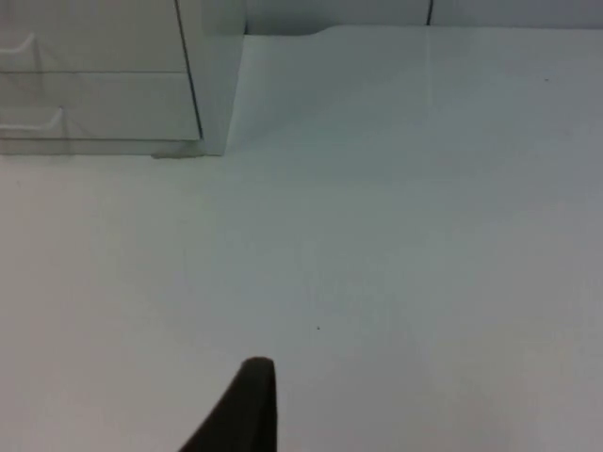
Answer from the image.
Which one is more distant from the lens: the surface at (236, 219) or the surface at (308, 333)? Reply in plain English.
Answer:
That would be the surface at (236, 219).
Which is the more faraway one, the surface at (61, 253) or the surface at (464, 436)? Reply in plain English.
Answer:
Looks like the surface at (61, 253).
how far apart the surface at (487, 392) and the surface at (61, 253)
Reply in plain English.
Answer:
Approximately 37.1 centimeters.
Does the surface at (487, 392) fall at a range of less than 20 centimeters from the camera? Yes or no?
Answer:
no
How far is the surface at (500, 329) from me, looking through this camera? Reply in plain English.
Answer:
I'd estimate 45.4 centimeters.
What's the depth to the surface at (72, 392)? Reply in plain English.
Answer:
Depth: 42.7 centimeters.
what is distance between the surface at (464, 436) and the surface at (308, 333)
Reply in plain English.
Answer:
Around 13.5 centimeters.
